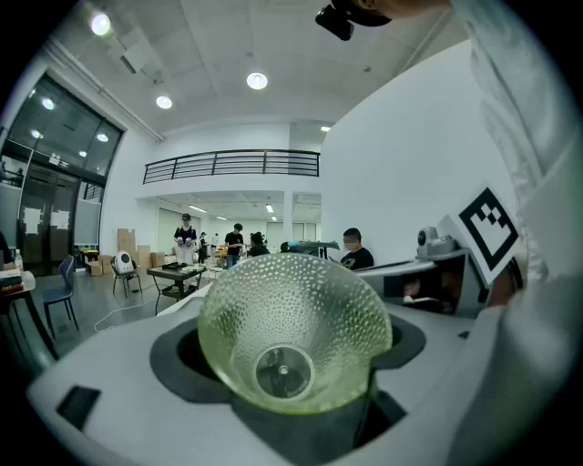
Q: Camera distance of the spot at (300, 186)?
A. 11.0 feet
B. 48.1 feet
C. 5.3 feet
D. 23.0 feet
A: A
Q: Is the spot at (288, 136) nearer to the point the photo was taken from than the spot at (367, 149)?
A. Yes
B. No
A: B
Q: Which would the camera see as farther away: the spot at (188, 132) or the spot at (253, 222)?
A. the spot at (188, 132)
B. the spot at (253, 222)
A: B
